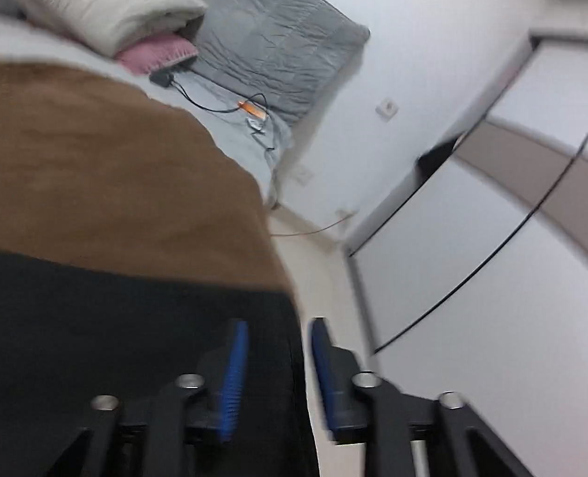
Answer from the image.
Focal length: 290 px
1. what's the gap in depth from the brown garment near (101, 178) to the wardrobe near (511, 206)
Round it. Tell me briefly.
Around 63cm, I think.
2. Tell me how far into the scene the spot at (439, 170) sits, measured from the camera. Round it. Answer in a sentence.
The depth is 129cm.
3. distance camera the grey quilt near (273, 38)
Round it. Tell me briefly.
Somewhere near 96cm.
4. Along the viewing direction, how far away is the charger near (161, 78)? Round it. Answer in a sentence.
I'd say 69cm.
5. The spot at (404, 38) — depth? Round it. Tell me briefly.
Estimated at 108cm.
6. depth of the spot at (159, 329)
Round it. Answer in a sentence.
Its depth is about 15cm.
